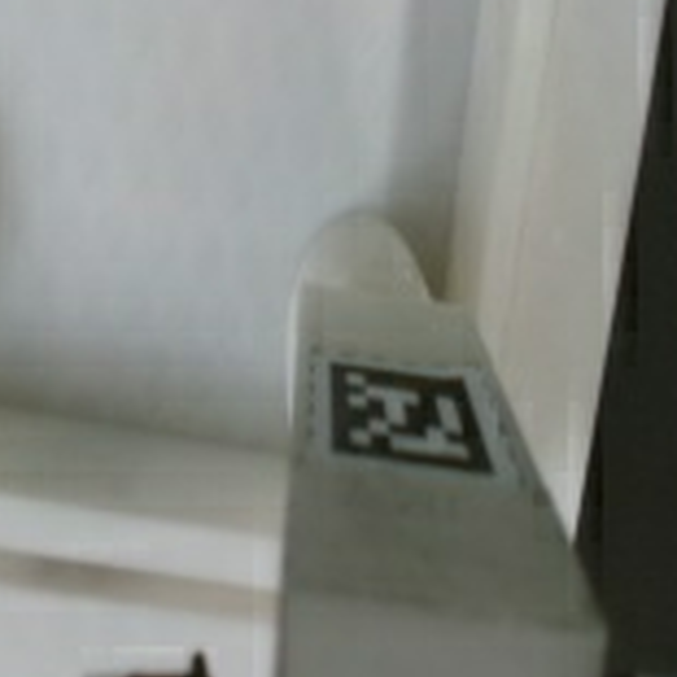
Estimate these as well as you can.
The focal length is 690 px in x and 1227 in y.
distance camera the spot at (137, 19)
Say it as you would aloud.
=> one hundred forty-two millimetres
Determine whether the spot at (163, 24) is located at a distance greater than 70 millimetres from the camera.
=> yes
From where this photo was taken, how far away is the spot at (251, 67)? Say it as you would aloud.
=> one hundred forty-six millimetres
Determine whether the spot at (98, 443) is located at a distance greater than 200 millimetres from the camera.
=> no
Say the depth of the spot at (386, 54). Say it as you would aloud.
=> one hundred forty-eight millimetres
please estimate depth for the spot at (530, 141)
Say it as you would aloud.
=> one hundred twenty-eight millimetres
How far from the camera would you say the spot at (281, 377) is? Say it as you would aloud.
=> one hundred fifty-nine millimetres
What distance is there between the spot at (281, 377) and the spot at (530, 141)? Say it as you would aloud.
=> sixty-three millimetres
